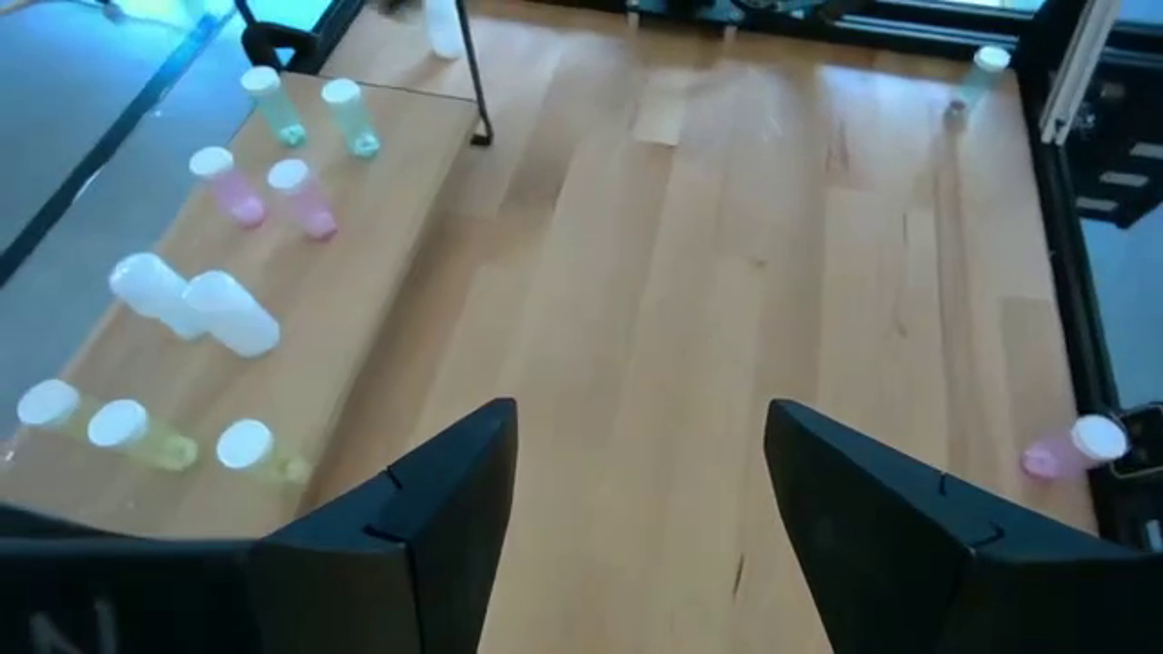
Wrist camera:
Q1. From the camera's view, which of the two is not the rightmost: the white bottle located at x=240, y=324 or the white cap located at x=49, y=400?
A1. the white cap

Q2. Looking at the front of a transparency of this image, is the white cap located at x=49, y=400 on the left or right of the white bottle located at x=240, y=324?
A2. left

